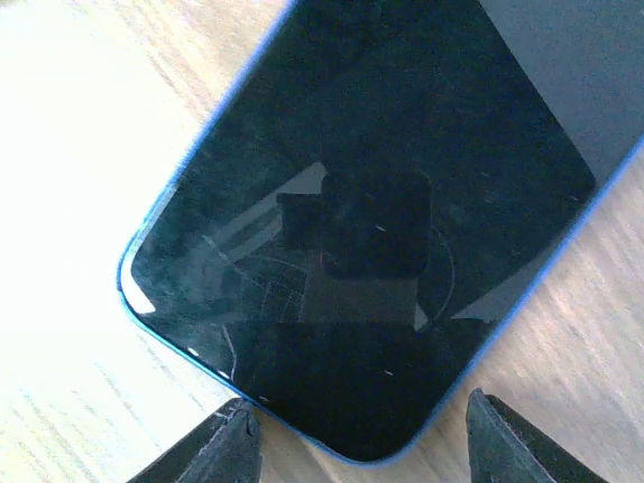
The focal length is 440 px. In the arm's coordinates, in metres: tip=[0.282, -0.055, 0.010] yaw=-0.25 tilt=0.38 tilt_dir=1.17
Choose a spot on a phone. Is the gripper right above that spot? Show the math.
Phone: at (383, 185)
Where the gripper would land: (362, 420)
Gap right in the picture ≈ 0.005 m
Gap up in the picture ≈ 0.051 m
Picture right, in the arm's axes = (cos(yaw), sin(yaw)) = (cos(-0.25), sin(-0.25)) = (0.969, -0.247)
Picture up, in the arm's axes = (-sin(yaw), cos(yaw)) = (0.247, 0.969)
Move = gap right * picture right + gap up * picture up = 0.005 * (0.969, -0.247) + 0.051 * (0.247, 0.969) = (0.017, 0.048) m
Goal = tip + move = (0.282, -0.055) + (0.017, 0.048) = (0.299, -0.007) m
Distance to move = sqrt(0.017^2 + 0.048^2) = 0.051 m
Lined up (within 0.02 m)? 0.051 >= 0.02, so no
